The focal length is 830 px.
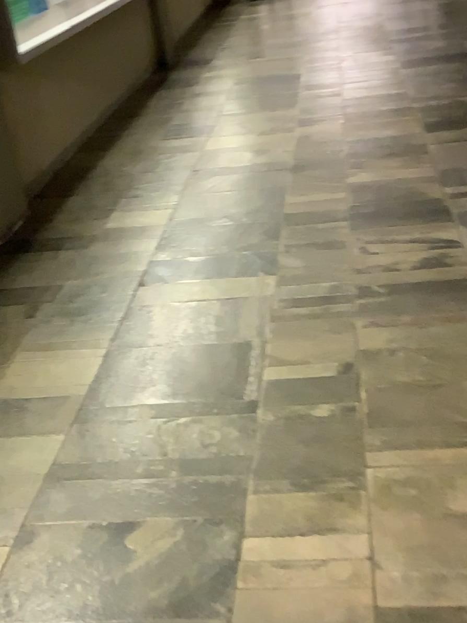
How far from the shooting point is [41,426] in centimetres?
256

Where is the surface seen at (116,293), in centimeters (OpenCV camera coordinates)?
(-48, -7, 338)

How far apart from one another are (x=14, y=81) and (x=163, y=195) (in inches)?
39.8

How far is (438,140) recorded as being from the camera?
465 centimetres

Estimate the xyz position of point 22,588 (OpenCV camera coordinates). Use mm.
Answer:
(-491, 642, 1949)

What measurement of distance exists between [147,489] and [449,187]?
2.41 meters

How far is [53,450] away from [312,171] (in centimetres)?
249

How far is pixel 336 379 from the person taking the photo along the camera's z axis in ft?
8.48

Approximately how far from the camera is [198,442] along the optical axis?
2.38 metres

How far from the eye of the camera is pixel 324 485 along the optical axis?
2139 millimetres

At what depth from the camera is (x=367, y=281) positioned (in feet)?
10.4

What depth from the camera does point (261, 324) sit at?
2.97m

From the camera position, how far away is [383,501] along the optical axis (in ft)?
6.74

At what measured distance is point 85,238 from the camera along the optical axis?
158 inches

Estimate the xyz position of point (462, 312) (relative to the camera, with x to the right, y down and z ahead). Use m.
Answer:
(0.78, 0.00, 2.85)

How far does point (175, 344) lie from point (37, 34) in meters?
2.50
